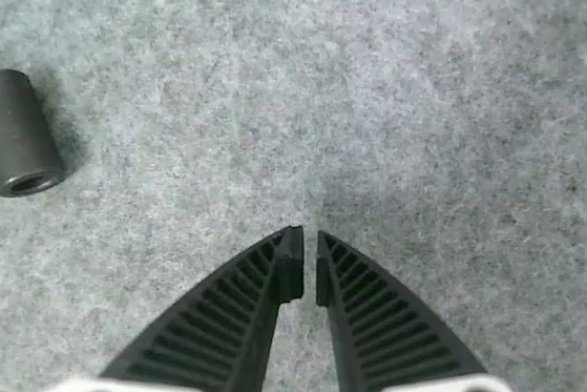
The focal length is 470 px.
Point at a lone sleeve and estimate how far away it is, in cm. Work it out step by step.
Location: (25, 148)
Endpoints: (29, 80), (29, 194)
Size in the image = 194 - 80 = 114 px
Actual size ~ 3.5 cm
Distance from the camera = focal length * actual size / size in the image = 470 * 3.5 / 114 = 14.4 cm
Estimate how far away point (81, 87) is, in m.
0.15
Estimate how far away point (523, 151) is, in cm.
13.7
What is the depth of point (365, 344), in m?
0.09
